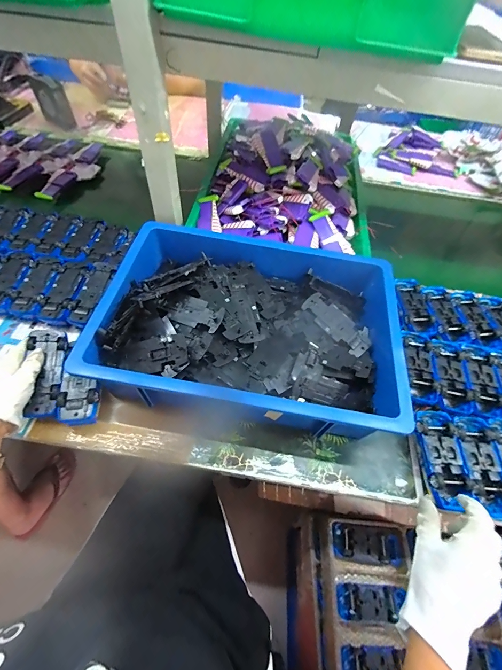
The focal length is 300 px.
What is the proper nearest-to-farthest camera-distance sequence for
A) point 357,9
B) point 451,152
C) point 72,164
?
point 357,9 < point 72,164 < point 451,152

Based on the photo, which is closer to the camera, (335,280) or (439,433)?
(439,433)

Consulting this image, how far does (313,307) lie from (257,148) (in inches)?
16.86

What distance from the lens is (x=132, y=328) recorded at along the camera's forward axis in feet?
1.54

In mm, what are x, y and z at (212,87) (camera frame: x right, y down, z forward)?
(-100, -639, 786)

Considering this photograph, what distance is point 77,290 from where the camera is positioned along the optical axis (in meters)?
0.55

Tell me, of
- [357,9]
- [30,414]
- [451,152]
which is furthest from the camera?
[451,152]

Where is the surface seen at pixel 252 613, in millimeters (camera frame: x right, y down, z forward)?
(2, 434, 475)

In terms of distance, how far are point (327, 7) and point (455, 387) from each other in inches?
21.41

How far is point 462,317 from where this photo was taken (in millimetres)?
582

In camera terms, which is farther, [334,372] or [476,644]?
[476,644]

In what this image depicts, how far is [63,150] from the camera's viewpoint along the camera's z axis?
853mm

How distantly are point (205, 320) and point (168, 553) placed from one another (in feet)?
1.32

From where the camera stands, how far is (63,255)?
23.60 inches

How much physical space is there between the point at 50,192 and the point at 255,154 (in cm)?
52.2

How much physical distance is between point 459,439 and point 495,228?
1.50 metres

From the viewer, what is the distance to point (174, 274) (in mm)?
518

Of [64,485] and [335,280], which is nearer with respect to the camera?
[335,280]

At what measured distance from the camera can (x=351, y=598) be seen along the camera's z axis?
1.831 ft

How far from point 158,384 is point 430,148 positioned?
117.6 cm

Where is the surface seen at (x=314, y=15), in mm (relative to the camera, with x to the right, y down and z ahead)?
(72, -365, 348)

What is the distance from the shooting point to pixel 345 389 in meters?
0.46

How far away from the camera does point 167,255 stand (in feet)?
1.94
